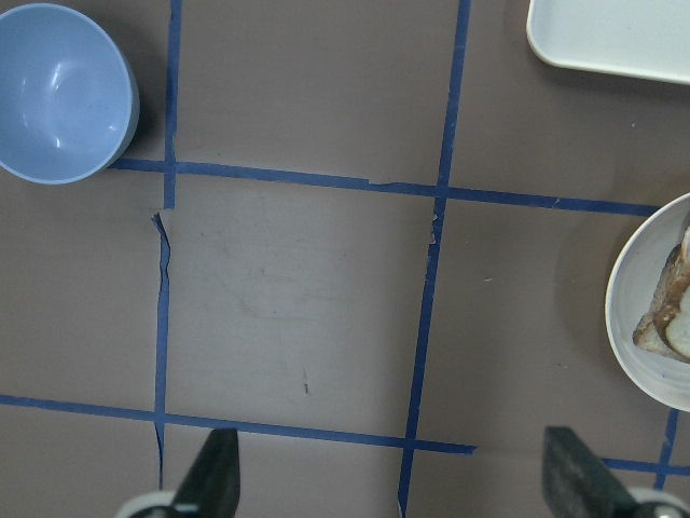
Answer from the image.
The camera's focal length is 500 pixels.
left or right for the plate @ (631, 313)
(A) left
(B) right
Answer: B
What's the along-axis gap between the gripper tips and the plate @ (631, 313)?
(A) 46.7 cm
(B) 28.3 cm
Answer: B
